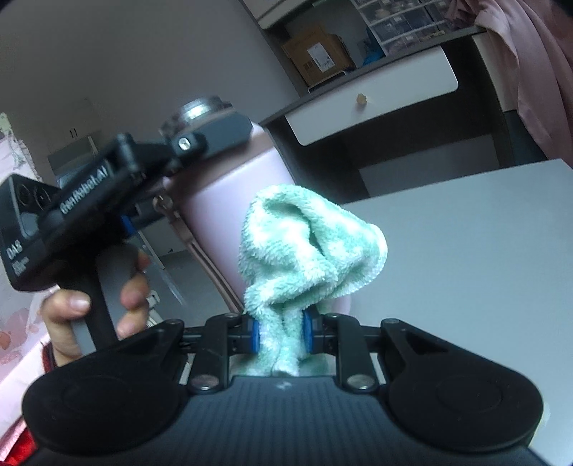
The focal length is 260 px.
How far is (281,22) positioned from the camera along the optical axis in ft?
3.115

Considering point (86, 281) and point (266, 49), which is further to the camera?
point (266, 49)

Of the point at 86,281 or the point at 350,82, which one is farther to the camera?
the point at 350,82

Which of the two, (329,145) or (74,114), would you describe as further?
(74,114)

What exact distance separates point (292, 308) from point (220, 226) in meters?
0.071

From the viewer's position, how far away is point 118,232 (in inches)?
6.24

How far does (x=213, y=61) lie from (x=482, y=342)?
6.182ft

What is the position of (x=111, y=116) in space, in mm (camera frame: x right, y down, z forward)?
(-1969, -1423, 2347)

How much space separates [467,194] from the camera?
26.6cm

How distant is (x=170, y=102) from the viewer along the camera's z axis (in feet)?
5.950

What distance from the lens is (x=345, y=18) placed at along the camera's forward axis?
34.63 inches

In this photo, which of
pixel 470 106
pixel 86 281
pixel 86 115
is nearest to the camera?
pixel 86 281

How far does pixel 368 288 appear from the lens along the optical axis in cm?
22.9

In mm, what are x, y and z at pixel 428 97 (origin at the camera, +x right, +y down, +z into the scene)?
(384, -376, 550)

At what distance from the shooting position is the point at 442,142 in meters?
1.022

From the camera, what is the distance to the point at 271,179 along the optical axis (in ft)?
0.519

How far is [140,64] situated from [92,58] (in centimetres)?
111.7

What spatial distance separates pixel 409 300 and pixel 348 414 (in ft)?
0.535

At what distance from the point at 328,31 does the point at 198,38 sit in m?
0.961

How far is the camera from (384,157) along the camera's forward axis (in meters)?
1.237

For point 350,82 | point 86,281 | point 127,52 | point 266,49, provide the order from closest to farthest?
point 86,281
point 350,82
point 266,49
point 127,52

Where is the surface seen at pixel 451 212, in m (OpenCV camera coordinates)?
(0.191, -0.032, 0.256)

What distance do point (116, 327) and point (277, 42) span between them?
1328 millimetres
